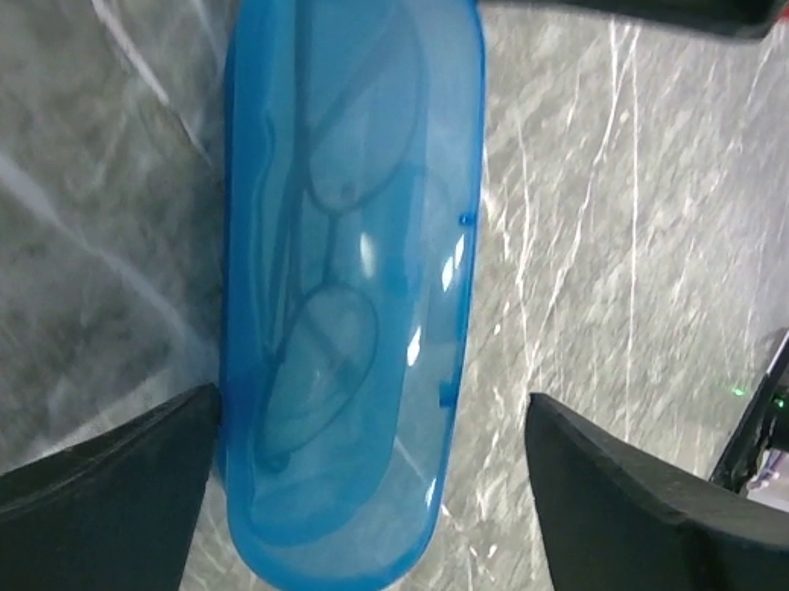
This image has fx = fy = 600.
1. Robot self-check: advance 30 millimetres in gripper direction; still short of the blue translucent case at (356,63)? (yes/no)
yes
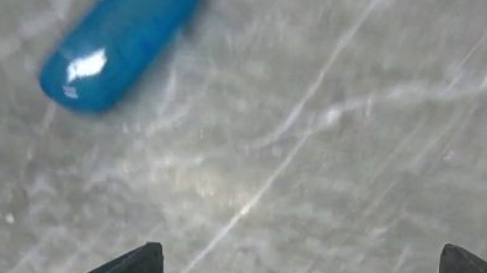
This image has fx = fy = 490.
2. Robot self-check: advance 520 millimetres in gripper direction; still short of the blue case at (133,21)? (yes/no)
no
